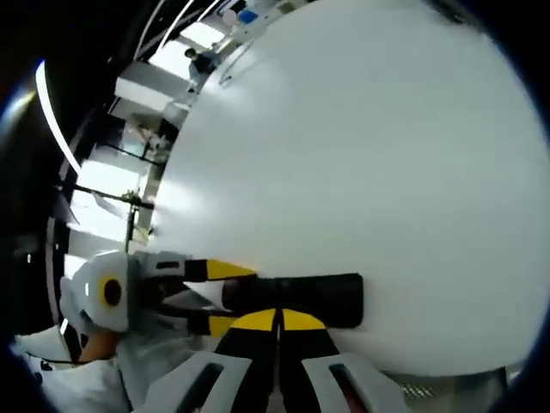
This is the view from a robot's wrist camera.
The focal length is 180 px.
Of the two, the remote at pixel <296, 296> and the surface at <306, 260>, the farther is the surface at <306, 260>.
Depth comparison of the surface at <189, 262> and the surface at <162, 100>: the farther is the surface at <162, 100>.
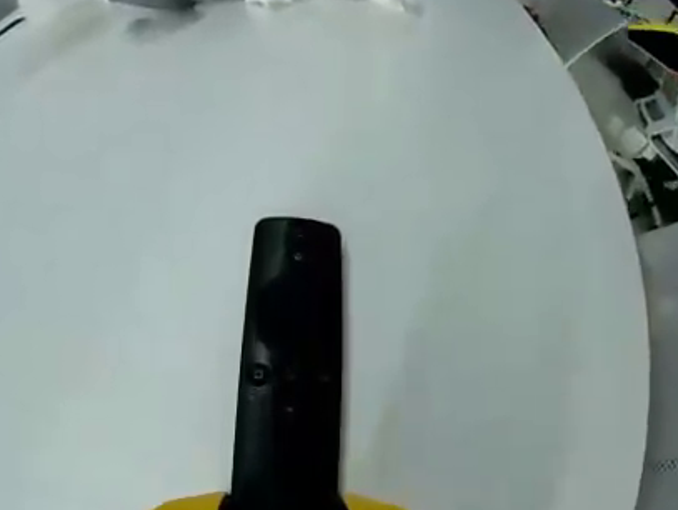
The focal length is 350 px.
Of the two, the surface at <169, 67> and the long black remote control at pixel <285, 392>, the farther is the surface at <169, 67>.
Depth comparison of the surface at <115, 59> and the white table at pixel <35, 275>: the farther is the surface at <115, 59>.
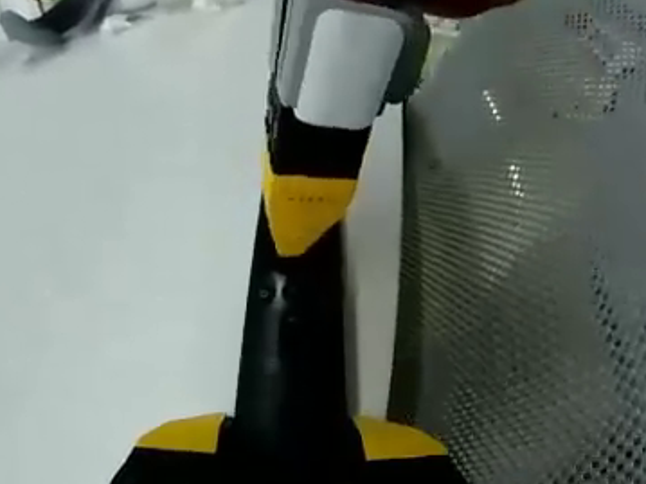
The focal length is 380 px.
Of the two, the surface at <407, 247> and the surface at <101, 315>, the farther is the surface at <407, 247>.
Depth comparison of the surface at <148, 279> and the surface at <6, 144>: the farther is the surface at <6, 144>.
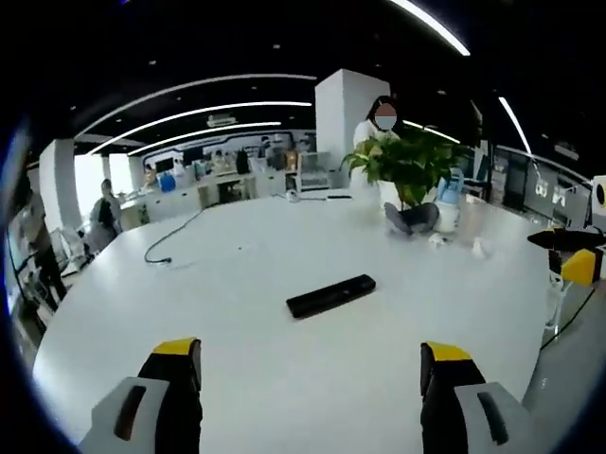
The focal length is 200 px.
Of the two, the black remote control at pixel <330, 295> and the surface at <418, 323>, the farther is the black remote control at pixel <330, 295>.
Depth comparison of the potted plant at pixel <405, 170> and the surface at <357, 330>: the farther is the potted plant at pixel <405, 170>.
